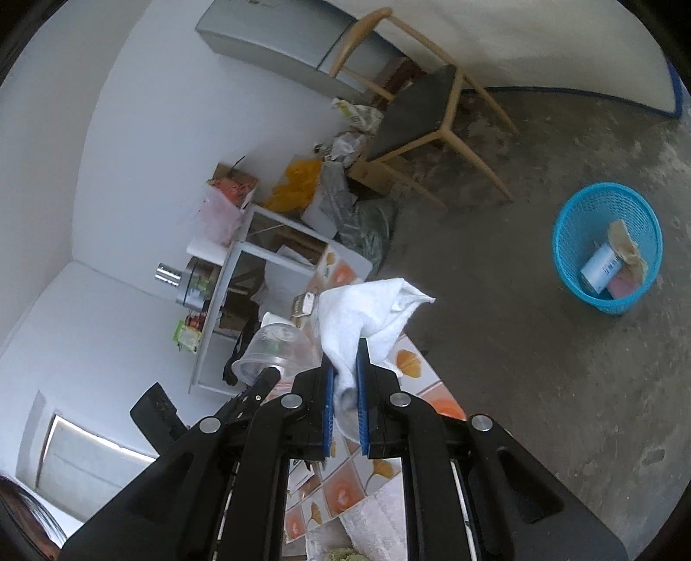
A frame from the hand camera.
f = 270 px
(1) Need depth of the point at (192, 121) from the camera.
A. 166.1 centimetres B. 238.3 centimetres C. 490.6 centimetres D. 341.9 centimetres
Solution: A
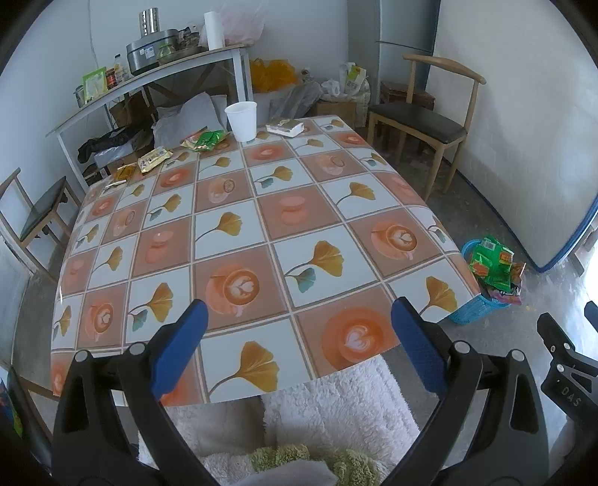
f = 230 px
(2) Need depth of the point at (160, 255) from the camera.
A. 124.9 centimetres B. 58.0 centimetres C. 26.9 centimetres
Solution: C
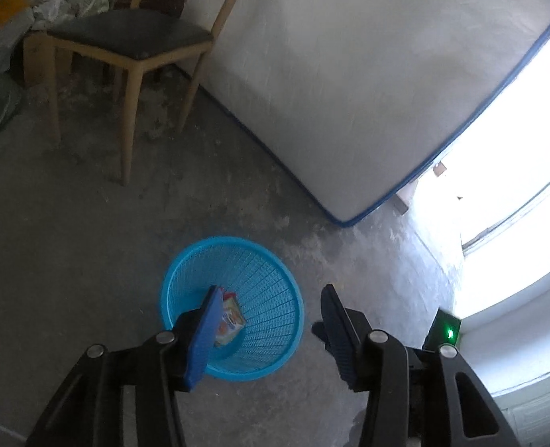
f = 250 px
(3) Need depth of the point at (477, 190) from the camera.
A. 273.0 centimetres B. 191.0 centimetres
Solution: B
